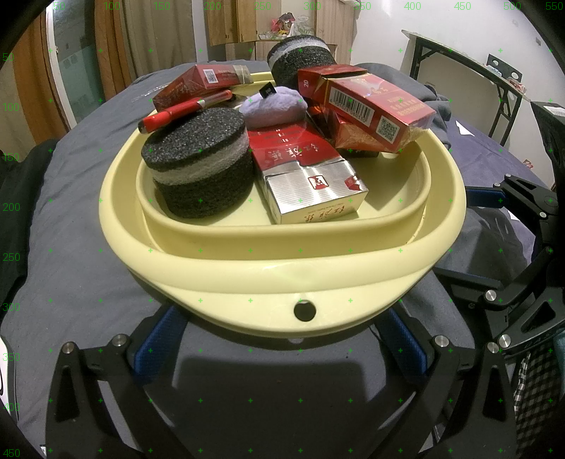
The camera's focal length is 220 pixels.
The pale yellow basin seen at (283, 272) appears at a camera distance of 0.074 meters.
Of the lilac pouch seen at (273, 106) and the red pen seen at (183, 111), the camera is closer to the red pen.
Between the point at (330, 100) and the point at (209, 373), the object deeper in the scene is the point at (330, 100).
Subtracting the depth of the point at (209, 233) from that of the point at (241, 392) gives -0.022 meters.
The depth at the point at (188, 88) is 0.122 meters.
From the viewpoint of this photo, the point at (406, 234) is 0.106 meters away.
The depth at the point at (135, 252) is 0.083 meters.
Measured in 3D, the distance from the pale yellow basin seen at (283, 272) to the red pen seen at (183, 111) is 0.117 meters.
